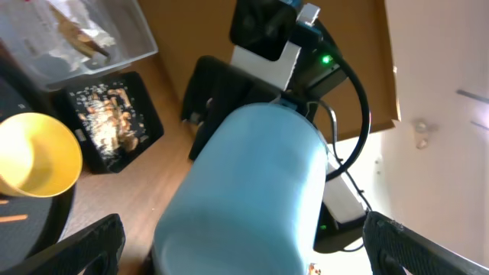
### How far to the left or right of where the gripper is pointing is the thin wooden chopstick at x=21, y=217? Roughly is fine. Use a full sentence.
The arm's lateral step to align the jaws with the thin wooden chopstick at x=21, y=217 is 305 millimeters left.

### How far to the side of the end effector does the bowl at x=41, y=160 lie? Roughly is fine. Use a full sentence.
I need to move sideways to line up with the bowl, and the move is 312 millimeters left.

### Robot, how far forward along the approach axis is the thin wooden chopstick at x=21, y=217 from your fingertips? Roughly is fine. Use a full sentence.
Measured along the approach axis, the fingertips are short of the thin wooden chopstick at x=21, y=217 by 182 millimeters.

